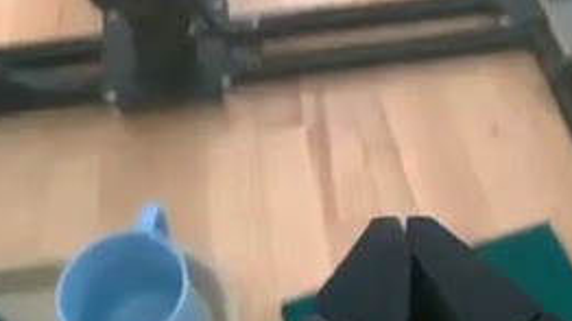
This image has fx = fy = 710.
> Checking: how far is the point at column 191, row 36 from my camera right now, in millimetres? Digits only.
651
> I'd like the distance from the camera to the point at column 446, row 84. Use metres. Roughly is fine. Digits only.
0.68
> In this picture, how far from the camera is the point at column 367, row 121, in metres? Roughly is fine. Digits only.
0.66
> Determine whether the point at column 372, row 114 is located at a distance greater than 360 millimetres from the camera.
yes
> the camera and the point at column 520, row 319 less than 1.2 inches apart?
no
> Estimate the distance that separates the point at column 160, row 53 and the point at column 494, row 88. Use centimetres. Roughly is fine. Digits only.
32
